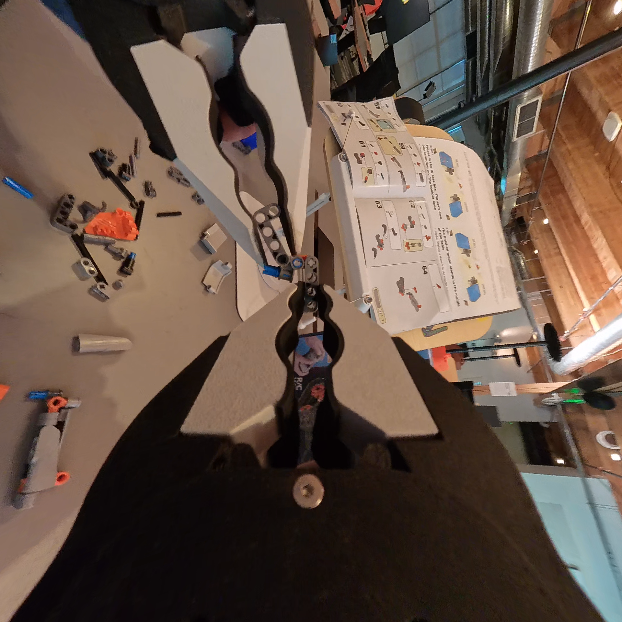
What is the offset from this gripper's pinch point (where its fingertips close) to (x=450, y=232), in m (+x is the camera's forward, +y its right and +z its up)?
(0.242, 0.210, 0.104)

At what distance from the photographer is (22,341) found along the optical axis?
184 millimetres

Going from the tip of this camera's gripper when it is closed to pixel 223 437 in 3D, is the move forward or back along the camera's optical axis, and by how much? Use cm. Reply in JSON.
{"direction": "back", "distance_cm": 9.0}

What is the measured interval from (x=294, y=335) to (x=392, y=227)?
30.1 cm

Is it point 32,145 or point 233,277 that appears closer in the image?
point 32,145

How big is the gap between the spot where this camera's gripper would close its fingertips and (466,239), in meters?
0.360

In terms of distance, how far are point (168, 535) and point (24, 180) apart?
0.936 feet

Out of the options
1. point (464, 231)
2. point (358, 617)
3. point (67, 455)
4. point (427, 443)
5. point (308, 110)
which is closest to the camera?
point (358, 617)

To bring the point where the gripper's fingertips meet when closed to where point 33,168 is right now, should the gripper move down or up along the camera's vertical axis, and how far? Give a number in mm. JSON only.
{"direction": "up", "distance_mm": 98}

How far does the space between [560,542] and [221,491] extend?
294.81 inches

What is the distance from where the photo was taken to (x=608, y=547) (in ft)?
14.015

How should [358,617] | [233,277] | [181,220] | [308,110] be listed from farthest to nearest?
[233,277], [181,220], [308,110], [358,617]

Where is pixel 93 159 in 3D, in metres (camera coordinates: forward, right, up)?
(0.244, -0.203, 0.142)

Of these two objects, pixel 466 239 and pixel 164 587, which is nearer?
pixel 164 587

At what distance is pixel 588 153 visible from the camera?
3.870 metres

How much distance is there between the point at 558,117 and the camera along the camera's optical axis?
13.681 ft

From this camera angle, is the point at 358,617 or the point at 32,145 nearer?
the point at 358,617

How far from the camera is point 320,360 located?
1.458 ft

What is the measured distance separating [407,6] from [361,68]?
2.214 meters

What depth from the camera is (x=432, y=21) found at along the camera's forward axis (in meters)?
4.892

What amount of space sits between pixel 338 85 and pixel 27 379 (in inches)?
201.22

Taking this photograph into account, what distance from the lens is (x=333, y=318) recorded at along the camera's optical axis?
10.4cm

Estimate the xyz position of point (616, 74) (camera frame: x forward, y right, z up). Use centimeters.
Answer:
(311.9, 365.0, 282.5)

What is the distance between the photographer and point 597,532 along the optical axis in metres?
4.393

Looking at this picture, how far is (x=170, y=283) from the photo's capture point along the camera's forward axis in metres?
0.290

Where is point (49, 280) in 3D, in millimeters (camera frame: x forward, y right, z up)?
(202, -202, 24)

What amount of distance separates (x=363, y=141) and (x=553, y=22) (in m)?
6.033
